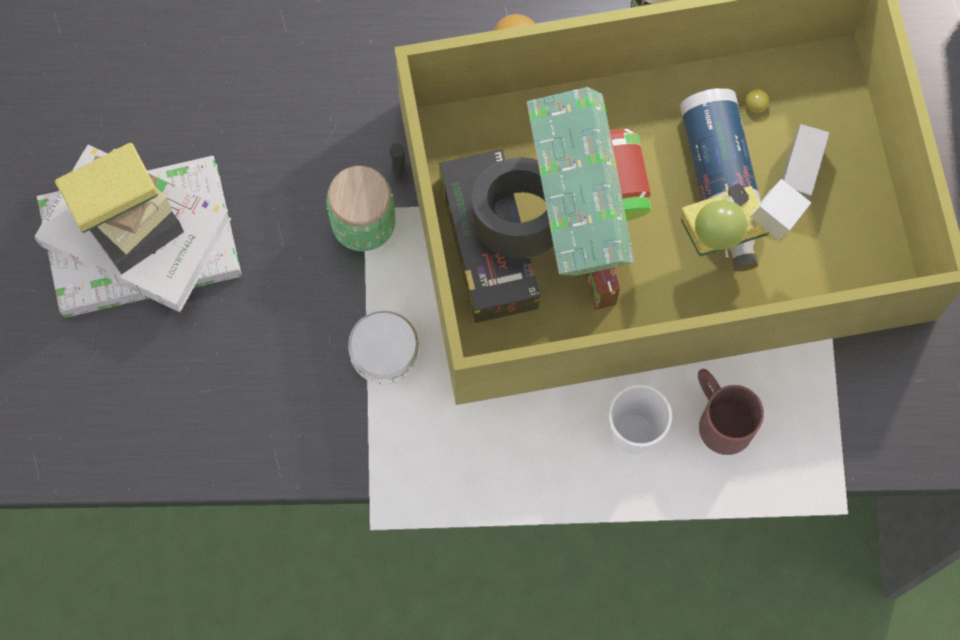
What's the depth of the sponge at 106,188 in this frame? Use metres.

Approx. 2.19 m

Estimate the distance from the camera to the surface at 476,271. Use metres.

Approx. 2.32 m

At what distance from the camera does the cup at 639,418 appear? Use metres.

Approx. 2.32 m

At what distance from the camera does the block at 780,209 appear? Use metres.

Approx. 2.24 m

From this vantage point, how far off is the surface at 418,435? Use metres.

Approx. 2.32 m

depth from camera for the surface at 694,343
Use metres.

Approx. 2.25 m

So how far away from us is the surface at 459,385 in this picture? Use metres.

Approx. 2.24 m

